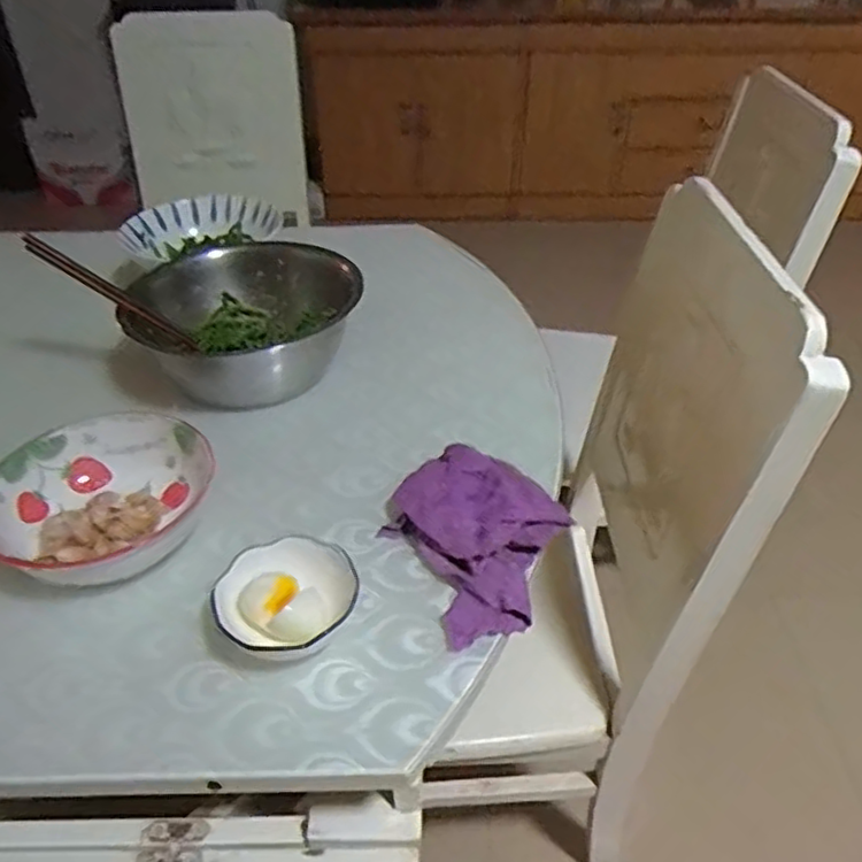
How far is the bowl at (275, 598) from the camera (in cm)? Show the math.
Opposite edges: (209, 596), (358, 596)
Actual span ≈ 10.9 cm
Span in the image = 358 - 209 = 149 px
Focal length ≈ 740 px
Distance from the camera = focal length * actual span / span in the image = 740 * 10.9 / 149 = 54.1 cm
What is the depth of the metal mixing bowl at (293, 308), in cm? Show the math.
Opposite edges: (116, 319), (365, 286)
Actual span ≈ 28.3 cm
Span in the image = sqrt((365 - 116)^2 + (319 - 286)^2) = 251 px
Distance from the camera = focal length * actual span / span in the image = 740 * 28.3 / 251 = 83.4 cm
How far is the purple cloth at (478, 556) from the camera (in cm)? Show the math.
Opposite edges: (428, 460), (530, 626)
Actual span ≈ 16.0 cm
Span in the image = sqrt((530 - 428)^2 + (626 - 460)^2) = 195 px
Distance from the camera = focal length * actual span / span in the image = 740 * 16.0 / 195 = 60.7 cm
